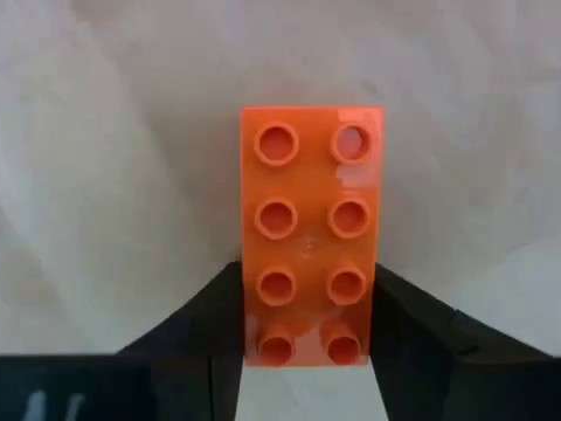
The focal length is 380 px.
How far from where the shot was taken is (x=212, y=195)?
0.10 metres

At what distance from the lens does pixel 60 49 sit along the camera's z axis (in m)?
0.09

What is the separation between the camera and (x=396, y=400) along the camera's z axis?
3.12 inches

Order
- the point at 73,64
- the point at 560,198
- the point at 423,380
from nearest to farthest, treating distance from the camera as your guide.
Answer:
the point at 423,380 → the point at 73,64 → the point at 560,198

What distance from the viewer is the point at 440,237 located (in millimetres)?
111

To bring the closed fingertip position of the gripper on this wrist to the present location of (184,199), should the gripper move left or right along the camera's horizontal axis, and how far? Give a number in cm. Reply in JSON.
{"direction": "left", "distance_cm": 3.2}

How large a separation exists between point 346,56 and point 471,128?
0.04m

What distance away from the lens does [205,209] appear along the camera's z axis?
0.10m

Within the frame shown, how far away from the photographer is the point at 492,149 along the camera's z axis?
10.7 cm

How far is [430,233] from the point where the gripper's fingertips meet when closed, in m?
0.04

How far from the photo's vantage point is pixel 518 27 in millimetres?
100

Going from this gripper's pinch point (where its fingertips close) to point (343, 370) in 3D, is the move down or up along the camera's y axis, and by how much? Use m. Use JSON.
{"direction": "down", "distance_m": 0.031}

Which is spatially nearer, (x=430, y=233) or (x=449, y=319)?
(x=449, y=319)

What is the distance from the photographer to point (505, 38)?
0.328ft

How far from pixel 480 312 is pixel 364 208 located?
65 millimetres

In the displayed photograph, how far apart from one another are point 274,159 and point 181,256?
0.04 meters

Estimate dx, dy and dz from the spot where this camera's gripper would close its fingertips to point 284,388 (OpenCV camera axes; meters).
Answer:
(-0.005, 0.037, 0.009)

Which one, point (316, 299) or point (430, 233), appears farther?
point (430, 233)

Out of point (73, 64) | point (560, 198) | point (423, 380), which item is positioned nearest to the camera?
point (423, 380)

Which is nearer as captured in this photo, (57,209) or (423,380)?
(423,380)

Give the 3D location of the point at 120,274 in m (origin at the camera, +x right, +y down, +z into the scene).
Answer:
(-0.045, 0.018, 0.105)

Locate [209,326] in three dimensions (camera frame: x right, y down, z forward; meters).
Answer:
(-0.013, 0.021, 0.067)

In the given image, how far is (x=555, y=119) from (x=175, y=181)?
0.345 ft

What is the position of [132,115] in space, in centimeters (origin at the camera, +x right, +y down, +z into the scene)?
(-3.8, -2.4, 9.5)

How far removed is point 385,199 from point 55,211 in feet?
0.30

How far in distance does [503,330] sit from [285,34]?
110 mm

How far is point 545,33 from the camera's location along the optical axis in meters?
0.10
